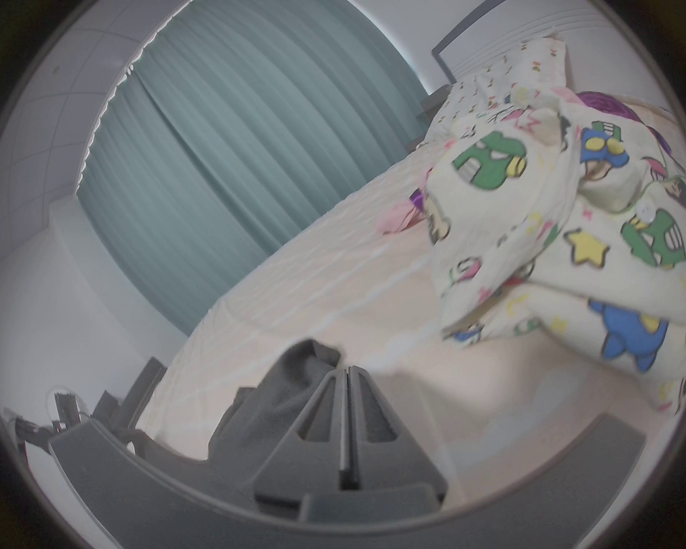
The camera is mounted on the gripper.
Next: point (258, 133) or point (237, 204), which is closer to the camera? point (258, 133)
Could you check if point (341, 352) is closer to the camera than 7 centimetres? Nope.
Quick check: how far is point (282, 205) from point (258, 133)? (Unit: cm) No need to be exact. Number only. 54
Is it more than 200 centimetres from the camera to point (282, 205)? Nope.
Camera-to-point (218, 372) range? (Unit: cm) No need to be exact. Number only. 28
how far between point (212, 350) and point (288, 218)
(Unit: cm) No need to be exact. Number only. 108
How far away does point (288, 218) sit from the point where this was shot? (Unit: cm) No need to be exact. Number only. 130
